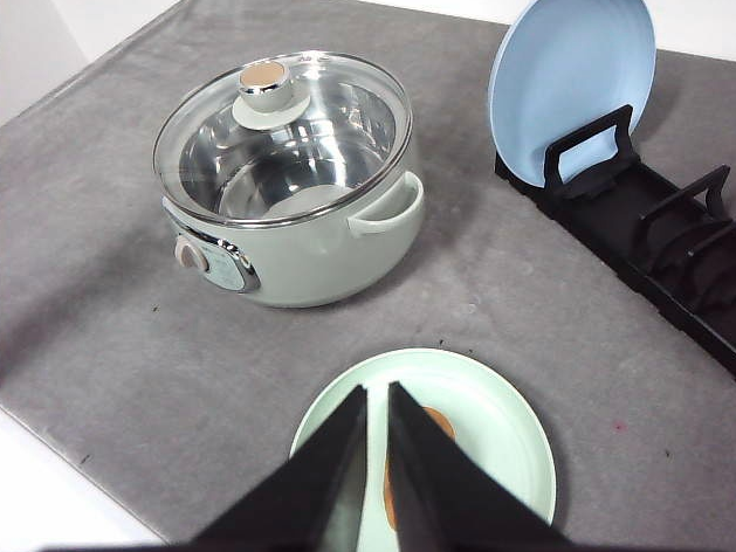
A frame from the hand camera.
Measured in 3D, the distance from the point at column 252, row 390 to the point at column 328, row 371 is 0.07 meters.
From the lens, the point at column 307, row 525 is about 0.06 meters away.
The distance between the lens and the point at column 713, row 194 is 0.48 meters.
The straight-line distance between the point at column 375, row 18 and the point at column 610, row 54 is 0.44 meters.
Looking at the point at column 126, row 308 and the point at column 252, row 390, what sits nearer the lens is the point at column 252, row 390.
